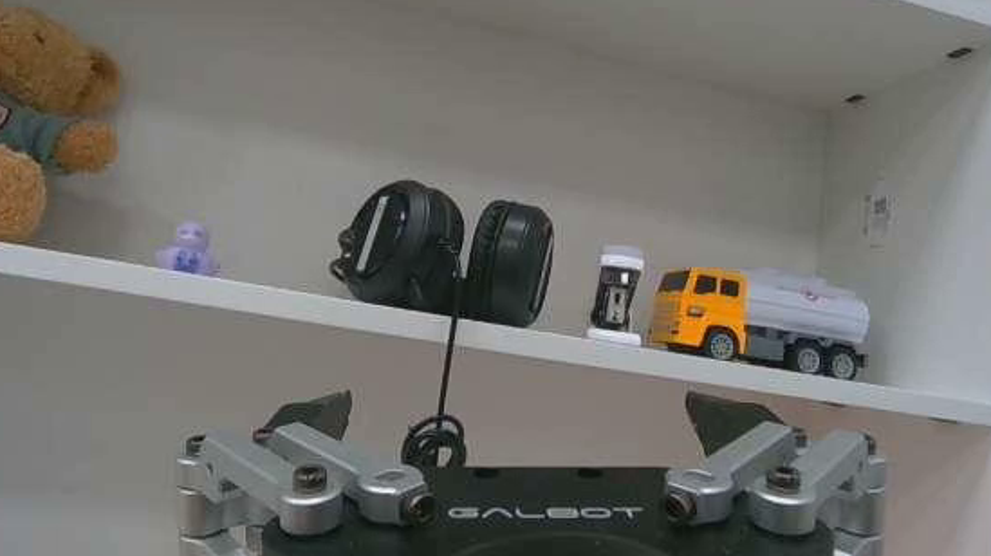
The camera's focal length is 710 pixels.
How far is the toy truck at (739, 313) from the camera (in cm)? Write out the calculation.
True span ≈ 19.9 cm
Opposite edges: (656, 300), (865, 333)
Apparent span = √((865 - 656)² + (333 - 300)²) = 212 px
Depth = focal length · true span / apparent span = 710 · 19.9 / 212 = 66.6 cm
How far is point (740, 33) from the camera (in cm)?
69.4
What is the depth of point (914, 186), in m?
0.70
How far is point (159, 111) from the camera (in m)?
0.68
